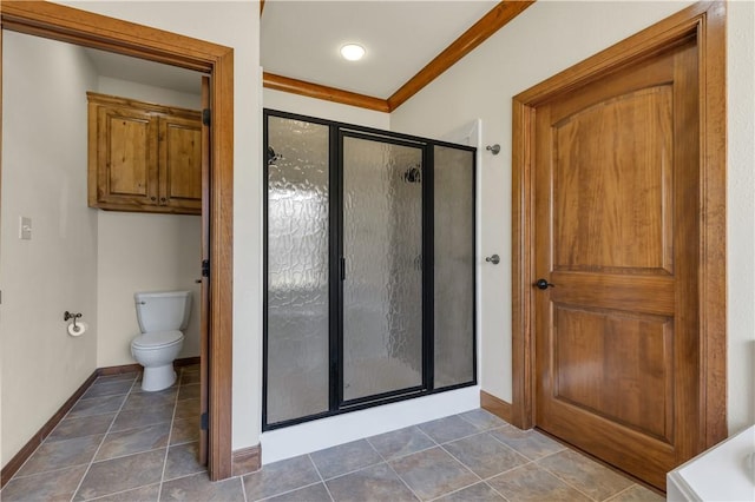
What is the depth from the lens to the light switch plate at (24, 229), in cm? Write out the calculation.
Opposite edges: (26, 216), (25, 240)
Actual size parallel to the image plane ≈ 12.3 cm
Size in the image = √((26 - 25)² + (240 - 216)²) = 24 px
Focal length ≈ 350 px
Distance = focal length · actual size / size in the image = 350 · 12.3 / 24 = 179.4 cm
